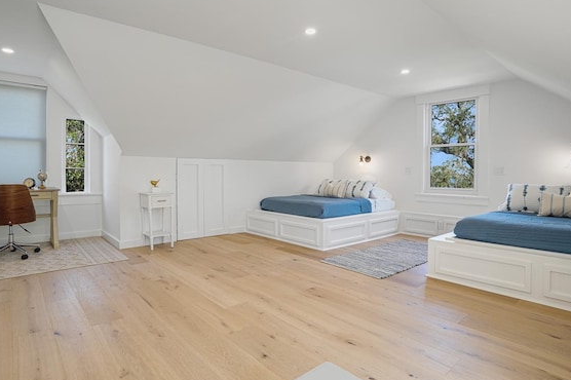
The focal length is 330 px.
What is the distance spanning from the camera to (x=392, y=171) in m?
6.17

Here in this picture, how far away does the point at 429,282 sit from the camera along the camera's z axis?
10.7ft

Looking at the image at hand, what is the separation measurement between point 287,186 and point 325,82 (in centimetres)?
230

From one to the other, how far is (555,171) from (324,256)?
330 cm

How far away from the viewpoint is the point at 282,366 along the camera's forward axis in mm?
1817

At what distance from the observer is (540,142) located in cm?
465

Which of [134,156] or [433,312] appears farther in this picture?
[134,156]

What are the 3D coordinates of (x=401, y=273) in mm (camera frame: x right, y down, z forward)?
(1211, 880, 3541)

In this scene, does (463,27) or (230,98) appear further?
(230,98)

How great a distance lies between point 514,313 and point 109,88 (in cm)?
423

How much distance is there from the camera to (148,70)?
3472 millimetres

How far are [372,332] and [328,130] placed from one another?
4303 millimetres

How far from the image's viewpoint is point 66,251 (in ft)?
14.0

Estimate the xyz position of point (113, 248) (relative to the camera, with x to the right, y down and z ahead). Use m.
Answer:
(-2.37, 0.80, 4.49)

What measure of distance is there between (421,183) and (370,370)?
14.9 feet

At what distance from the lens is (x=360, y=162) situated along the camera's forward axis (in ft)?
21.8

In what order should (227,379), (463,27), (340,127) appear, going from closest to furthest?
1. (227,379)
2. (463,27)
3. (340,127)

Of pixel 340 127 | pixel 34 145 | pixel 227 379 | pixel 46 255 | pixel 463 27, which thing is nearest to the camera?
pixel 227 379

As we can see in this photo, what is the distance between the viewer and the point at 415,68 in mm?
4217

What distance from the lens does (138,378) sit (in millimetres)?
1680

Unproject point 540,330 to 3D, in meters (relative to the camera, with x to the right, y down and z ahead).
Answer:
(1.72, 0.94, 2.31)

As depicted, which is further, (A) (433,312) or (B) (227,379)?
(A) (433,312)

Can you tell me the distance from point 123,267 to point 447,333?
3168mm
